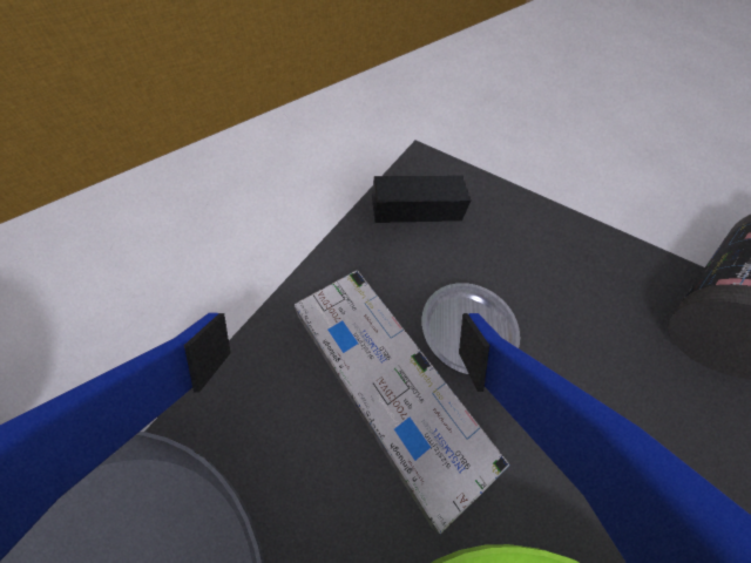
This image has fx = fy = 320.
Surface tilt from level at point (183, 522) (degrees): 0
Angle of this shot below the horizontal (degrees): 59
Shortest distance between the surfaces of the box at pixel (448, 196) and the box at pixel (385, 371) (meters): 0.05
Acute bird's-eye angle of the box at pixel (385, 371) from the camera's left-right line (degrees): 55
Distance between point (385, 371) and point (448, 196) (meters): 0.12
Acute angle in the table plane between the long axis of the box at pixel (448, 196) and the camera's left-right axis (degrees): 5
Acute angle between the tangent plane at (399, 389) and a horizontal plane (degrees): 0
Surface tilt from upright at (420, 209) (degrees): 0
